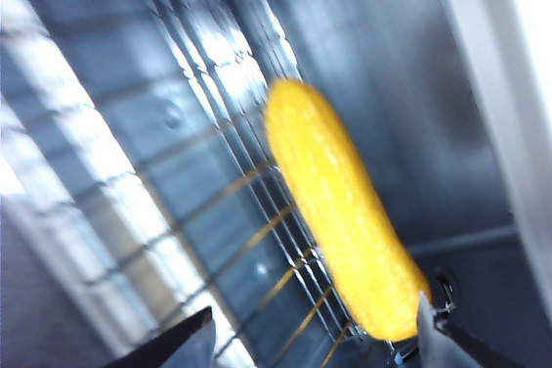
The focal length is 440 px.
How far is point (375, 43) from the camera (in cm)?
28.6
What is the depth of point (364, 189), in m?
0.204
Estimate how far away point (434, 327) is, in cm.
9.2
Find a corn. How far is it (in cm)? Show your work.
Location: (342, 224)
Endpoints: (313, 235), (379, 199)
Size in the image = sqrt((379 - 313)**2 + (235 - 199)**2) = 75 px
Real size ~ 3.6 cm
Distance = focal length * real size / size in the image = 440 * 3.6 / 75 = 21.1 cm
